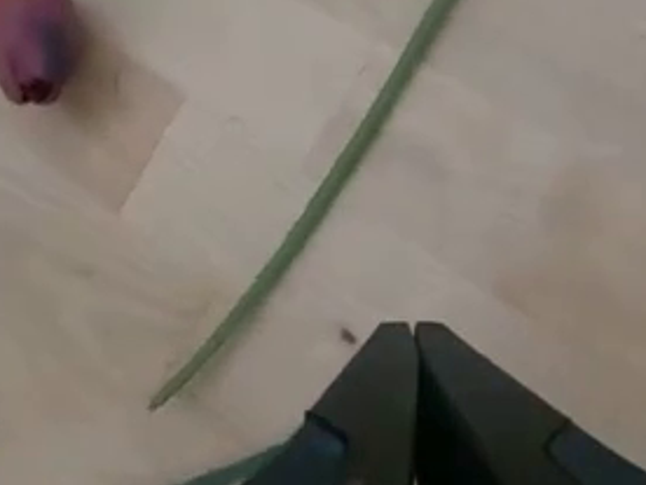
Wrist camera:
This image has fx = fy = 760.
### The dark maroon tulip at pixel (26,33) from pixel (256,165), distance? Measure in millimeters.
About 87 mm.

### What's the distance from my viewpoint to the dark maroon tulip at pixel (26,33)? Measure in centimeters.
About 24.6 cm.

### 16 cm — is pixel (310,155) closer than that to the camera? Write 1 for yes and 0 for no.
0

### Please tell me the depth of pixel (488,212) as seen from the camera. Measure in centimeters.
About 21.3 cm.

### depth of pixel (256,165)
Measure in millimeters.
About 242 mm.

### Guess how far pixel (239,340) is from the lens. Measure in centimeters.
About 23.9 cm.

